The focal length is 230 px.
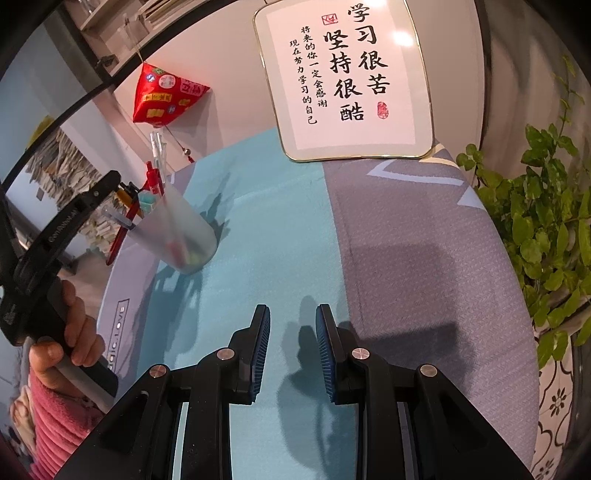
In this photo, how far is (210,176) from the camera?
36.3cm

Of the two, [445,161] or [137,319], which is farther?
[137,319]

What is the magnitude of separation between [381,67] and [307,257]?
0.222 m

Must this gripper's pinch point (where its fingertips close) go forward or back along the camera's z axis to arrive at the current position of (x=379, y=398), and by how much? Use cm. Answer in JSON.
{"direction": "back", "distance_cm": 7.5}

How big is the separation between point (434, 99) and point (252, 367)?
72.2 centimetres

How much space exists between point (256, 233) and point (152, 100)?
1.444 feet

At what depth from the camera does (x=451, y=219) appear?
0.168 m

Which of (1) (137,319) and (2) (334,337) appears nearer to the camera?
(2) (334,337)

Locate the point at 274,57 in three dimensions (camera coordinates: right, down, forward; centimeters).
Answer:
(-2.4, -24.3, 20.5)

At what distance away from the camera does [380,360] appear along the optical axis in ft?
0.237

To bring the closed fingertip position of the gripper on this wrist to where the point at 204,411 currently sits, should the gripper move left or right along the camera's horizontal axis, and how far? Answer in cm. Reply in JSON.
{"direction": "left", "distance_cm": 2.7}

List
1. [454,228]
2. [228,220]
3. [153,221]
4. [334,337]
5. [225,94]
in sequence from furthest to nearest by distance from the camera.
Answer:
[225,94], [228,220], [153,221], [454,228], [334,337]

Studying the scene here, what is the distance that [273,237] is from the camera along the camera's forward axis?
232 mm

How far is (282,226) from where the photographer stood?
0.237 metres

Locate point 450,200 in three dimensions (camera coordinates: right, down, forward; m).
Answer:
(0.151, -0.050, 0.178)

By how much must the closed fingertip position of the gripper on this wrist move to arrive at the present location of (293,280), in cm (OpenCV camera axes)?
(-0.2, -1.2, 6.9)

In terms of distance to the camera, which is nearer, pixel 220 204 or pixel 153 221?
pixel 153 221

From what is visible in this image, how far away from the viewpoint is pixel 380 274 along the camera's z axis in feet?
0.561

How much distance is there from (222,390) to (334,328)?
5.5 cm

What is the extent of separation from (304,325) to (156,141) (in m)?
0.237

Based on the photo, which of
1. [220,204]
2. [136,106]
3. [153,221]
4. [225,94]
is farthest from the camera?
[225,94]

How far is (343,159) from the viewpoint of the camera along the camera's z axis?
259mm

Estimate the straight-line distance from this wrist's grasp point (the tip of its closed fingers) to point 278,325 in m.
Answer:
0.058

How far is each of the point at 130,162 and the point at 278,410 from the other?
796mm

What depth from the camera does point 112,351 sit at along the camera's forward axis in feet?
0.769

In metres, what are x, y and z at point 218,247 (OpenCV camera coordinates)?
(-0.089, -0.006, 0.258)

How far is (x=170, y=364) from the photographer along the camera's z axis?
0.633 feet
